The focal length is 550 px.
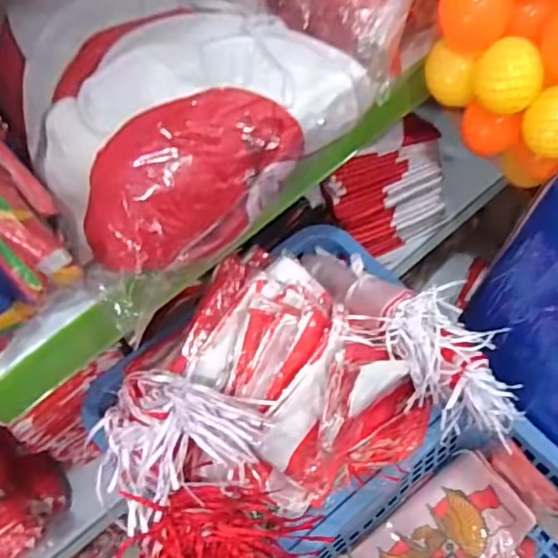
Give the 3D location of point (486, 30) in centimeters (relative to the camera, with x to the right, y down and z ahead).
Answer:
(18.3, -20.9, 48.9)

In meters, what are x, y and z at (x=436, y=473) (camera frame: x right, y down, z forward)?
(0.214, 0.265, 0.684)

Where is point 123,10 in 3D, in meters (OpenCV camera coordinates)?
(-0.119, -0.211, 0.518)

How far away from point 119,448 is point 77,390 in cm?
22.7

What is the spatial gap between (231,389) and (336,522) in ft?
0.626

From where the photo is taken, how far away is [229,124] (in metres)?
0.460

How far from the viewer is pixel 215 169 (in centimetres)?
46.5

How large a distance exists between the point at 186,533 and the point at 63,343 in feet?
0.664

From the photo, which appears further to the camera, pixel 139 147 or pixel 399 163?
pixel 399 163

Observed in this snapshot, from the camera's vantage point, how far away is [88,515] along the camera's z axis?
786mm

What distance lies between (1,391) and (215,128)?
293 mm

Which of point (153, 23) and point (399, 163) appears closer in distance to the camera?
point (153, 23)

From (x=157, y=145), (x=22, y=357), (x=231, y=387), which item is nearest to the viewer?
(x=157, y=145)

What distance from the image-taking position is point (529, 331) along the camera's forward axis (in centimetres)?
63.1

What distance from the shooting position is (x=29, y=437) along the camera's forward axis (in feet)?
2.334

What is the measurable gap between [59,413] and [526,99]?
2.070 ft

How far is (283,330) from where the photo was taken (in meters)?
0.608

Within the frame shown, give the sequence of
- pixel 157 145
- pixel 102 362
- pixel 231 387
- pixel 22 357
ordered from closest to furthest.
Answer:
pixel 157 145
pixel 22 357
pixel 231 387
pixel 102 362

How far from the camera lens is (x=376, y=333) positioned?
61.3cm

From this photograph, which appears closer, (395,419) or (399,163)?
(395,419)

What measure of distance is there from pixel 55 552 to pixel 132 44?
24.95 inches

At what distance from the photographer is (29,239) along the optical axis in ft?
1.468

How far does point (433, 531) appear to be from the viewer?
63.3cm
